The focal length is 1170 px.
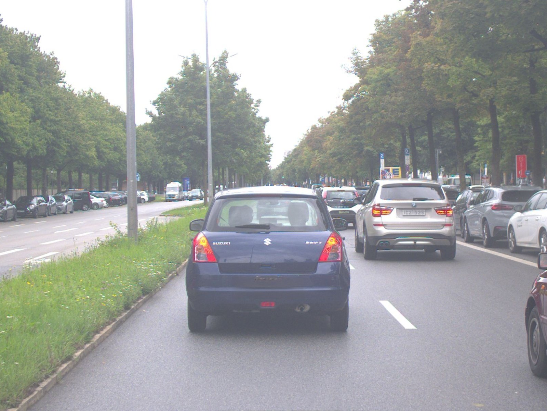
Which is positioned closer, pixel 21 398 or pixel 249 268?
pixel 21 398

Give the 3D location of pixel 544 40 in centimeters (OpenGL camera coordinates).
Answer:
(693, 418, -2985)

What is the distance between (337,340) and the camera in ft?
37.2

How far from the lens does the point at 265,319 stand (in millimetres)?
11439

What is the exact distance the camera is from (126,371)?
974 cm

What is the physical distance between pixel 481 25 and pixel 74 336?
19.9 m

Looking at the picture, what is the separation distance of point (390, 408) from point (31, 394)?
8.05 feet

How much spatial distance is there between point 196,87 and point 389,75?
59.8 feet

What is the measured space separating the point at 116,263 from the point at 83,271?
4.38ft

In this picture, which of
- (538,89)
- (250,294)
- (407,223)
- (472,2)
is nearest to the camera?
(250,294)

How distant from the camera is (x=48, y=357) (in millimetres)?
8876

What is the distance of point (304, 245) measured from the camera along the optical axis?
11152 millimetres

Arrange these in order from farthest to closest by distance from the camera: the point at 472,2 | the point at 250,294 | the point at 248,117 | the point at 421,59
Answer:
1. the point at 248,117
2. the point at 421,59
3. the point at 472,2
4. the point at 250,294

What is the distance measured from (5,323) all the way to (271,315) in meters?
2.53

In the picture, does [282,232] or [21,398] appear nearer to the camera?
[21,398]

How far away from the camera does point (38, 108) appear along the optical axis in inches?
2824

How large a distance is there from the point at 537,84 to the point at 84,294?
83.7ft

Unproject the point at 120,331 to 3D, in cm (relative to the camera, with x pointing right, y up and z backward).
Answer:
(-155, -126, -1186)

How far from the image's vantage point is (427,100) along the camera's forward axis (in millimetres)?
53567

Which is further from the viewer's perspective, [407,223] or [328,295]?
[407,223]

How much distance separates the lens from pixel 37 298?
11.7 metres

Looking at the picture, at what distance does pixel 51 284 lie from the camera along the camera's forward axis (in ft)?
45.9

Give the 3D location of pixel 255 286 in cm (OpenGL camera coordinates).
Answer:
(-17, -76, -1104)
